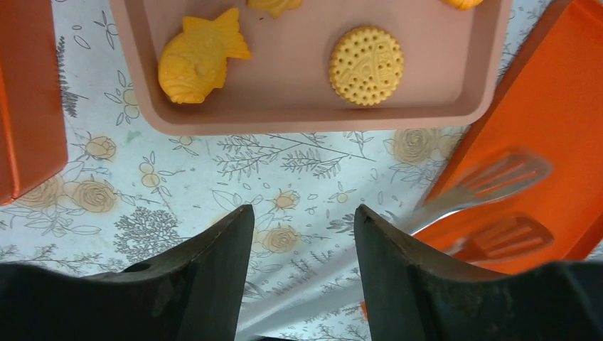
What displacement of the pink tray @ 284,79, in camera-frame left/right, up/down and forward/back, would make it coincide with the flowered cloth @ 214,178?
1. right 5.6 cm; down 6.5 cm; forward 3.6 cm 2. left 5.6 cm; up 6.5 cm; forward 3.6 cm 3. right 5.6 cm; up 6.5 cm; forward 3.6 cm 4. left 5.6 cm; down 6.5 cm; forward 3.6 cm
4.
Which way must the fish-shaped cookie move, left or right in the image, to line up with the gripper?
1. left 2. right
2.
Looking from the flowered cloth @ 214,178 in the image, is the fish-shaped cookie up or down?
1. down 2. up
2.
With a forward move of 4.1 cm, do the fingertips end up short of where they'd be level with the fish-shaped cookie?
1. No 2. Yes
2.
